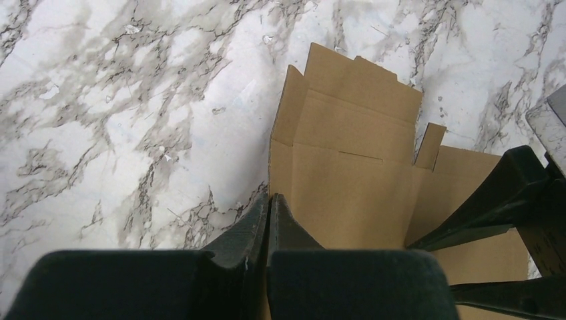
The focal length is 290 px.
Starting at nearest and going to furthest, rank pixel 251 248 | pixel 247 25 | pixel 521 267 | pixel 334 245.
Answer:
pixel 251 248
pixel 334 245
pixel 247 25
pixel 521 267

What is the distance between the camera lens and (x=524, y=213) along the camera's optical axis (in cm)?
17.3

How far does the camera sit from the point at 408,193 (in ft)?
0.93

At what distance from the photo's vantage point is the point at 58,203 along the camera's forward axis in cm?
23.4

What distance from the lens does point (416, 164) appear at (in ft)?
0.97

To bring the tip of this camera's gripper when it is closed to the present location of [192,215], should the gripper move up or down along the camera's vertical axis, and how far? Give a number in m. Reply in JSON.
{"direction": "down", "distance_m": 0.027}

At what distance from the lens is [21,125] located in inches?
9.16

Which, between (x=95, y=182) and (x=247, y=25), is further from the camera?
(x=247, y=25)

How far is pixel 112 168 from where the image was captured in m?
0.24

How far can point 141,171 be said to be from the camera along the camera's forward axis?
24.9 centimetres

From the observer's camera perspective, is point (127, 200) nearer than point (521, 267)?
Yes

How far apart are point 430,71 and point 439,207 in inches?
5.89

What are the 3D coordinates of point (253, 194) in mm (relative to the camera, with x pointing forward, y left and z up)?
(268, 30, -29)

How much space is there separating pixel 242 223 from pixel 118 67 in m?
0.23

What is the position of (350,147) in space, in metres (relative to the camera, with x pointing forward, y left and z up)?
(0.231, -0.051, 0.013)

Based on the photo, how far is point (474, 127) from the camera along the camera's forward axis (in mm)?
324

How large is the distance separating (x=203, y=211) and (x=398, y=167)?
18.6 centimetres

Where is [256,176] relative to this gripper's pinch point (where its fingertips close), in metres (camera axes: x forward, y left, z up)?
(0.120, 0.020, 0.007)

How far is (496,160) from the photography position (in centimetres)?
32.0

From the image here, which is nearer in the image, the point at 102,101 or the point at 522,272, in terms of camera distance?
the point at 102,101

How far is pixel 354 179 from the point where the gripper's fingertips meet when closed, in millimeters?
107

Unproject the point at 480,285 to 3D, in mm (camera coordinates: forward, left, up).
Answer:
(175, -120, -75)

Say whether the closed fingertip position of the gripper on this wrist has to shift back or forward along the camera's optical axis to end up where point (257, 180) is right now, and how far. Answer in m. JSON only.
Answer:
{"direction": "forward", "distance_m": 0.120}

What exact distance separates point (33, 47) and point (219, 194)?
0.644ft

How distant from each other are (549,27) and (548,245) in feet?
1.12

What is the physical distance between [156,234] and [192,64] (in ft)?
0.51

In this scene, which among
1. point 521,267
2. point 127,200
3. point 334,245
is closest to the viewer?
point 334,245
